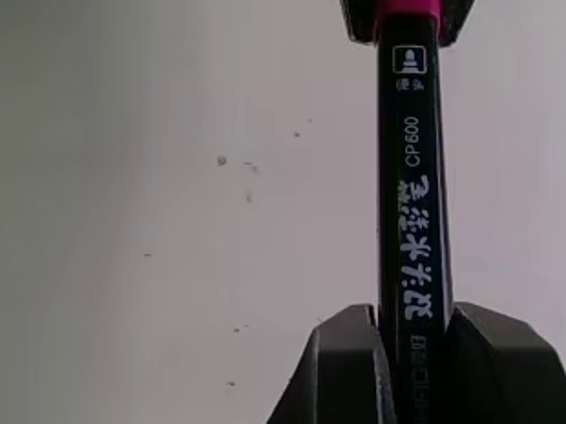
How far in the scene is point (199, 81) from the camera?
0.548ft

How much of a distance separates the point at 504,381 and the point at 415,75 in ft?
0.16

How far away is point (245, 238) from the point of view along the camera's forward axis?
0.516 feet

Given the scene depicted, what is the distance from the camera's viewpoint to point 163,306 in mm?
148

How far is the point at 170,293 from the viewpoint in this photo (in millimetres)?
150

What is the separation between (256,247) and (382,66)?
0.06 m

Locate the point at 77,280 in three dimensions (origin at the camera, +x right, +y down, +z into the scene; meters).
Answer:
(-0.042, 0.014, 0.147)

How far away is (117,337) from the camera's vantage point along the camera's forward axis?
0.473 ft

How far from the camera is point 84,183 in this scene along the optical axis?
154 mm

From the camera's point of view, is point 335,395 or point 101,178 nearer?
point 335,395

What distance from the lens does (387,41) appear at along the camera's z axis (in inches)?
4.10

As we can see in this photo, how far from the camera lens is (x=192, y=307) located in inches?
5.89

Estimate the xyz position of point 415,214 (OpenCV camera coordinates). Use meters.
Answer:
(0.017, 0.000, 0.092)

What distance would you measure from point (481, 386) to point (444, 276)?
0.063 feet

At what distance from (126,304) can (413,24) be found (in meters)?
0.08

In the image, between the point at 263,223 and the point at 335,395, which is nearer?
the point at 335,395

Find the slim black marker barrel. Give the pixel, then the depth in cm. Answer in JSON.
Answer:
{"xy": [417, 211], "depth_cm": 9.3}
